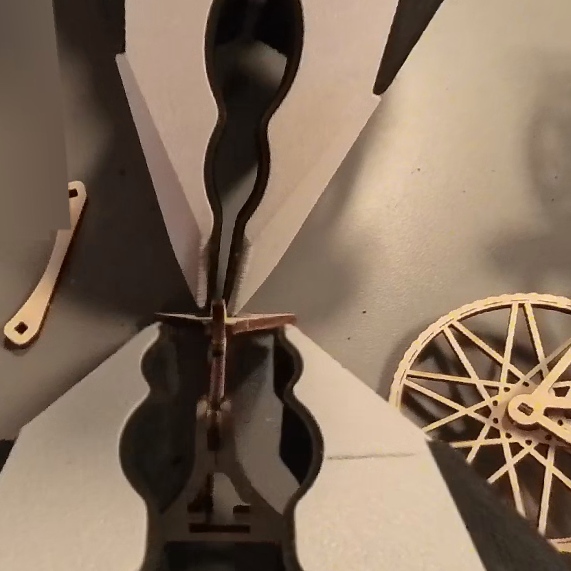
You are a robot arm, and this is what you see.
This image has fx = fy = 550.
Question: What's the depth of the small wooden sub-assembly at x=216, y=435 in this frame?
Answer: Approximately 5.5 in.

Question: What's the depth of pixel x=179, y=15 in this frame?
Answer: Approximately 5.2 in.

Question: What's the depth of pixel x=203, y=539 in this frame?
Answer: Approximately 5.1 in.

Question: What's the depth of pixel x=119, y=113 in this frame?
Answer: Approximately 7.7 in.

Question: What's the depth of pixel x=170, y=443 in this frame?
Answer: Approximately 5.6 in.

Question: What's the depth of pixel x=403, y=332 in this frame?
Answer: Approximately 6.4 in.

